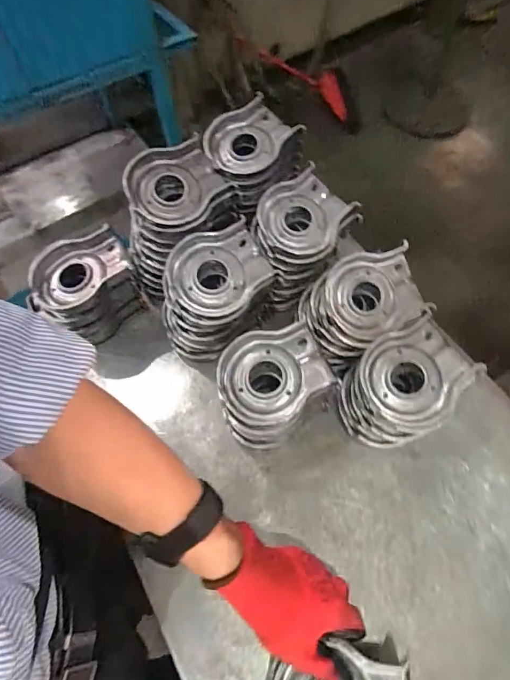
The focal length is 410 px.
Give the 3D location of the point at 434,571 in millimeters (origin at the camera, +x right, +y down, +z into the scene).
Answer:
(203, 258, 459)

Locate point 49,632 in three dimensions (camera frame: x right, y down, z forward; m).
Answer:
(-0.152, 0.218, 0.323)

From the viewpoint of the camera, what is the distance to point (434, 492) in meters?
0.493

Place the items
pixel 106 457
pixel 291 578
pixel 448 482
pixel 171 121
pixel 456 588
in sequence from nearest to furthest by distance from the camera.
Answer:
1. pixel 106 457
2. pixel 291 578
3. pixel 456 588
4. pixel 448 482
5. pixel 171 121

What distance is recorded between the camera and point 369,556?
0.464m

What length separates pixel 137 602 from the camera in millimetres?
449

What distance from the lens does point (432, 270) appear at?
201.5 cm

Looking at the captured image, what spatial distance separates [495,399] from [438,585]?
9.64 inches

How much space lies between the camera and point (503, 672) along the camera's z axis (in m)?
0.412

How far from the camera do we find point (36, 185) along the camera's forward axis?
1634 millimetres

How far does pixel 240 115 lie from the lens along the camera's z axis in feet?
1.902

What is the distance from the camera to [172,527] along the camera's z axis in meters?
0.316

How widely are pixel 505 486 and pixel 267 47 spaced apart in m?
2.017

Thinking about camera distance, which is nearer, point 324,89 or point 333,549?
point 333,549

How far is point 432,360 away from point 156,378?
1.193ft

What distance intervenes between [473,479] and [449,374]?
5.66 inches

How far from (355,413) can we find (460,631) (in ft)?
0.806

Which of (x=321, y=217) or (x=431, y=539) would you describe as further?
(x=321, y=217)

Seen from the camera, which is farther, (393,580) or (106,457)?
(393,580)

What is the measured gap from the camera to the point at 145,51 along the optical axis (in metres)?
1.008

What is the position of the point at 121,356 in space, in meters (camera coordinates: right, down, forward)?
(-0.192, 0.023, 0.609)

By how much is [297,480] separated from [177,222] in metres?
0.350

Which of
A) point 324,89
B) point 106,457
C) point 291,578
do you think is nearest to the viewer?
point 106,457
